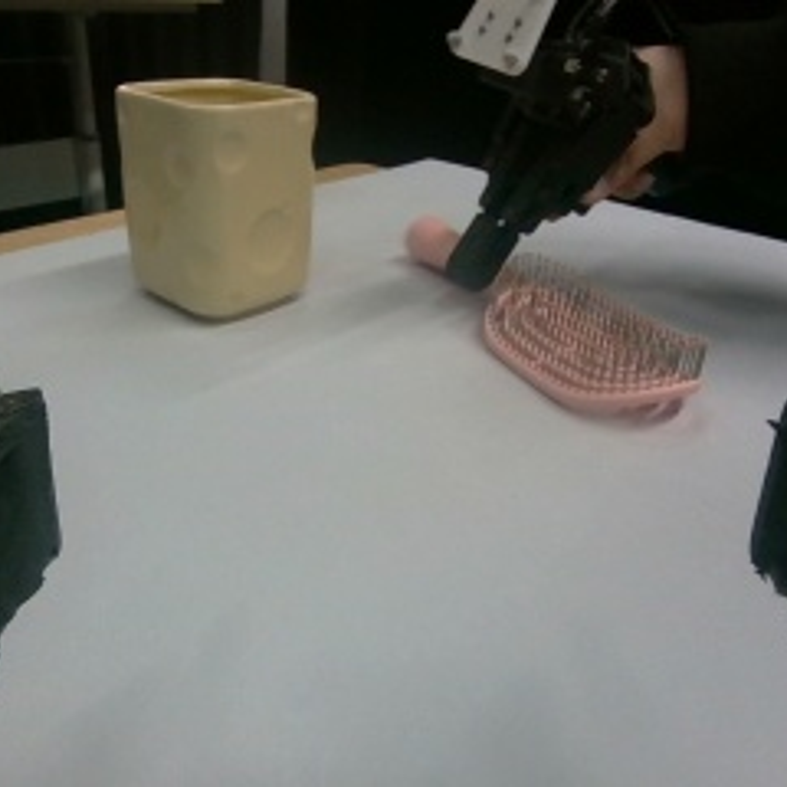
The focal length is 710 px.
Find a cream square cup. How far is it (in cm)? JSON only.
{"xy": [214, 132], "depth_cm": 32.6}
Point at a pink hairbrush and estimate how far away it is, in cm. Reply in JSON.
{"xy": [611, 362], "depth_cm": 34.8}
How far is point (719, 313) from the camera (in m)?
0.434
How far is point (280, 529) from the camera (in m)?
0.245
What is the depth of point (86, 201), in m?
1.825
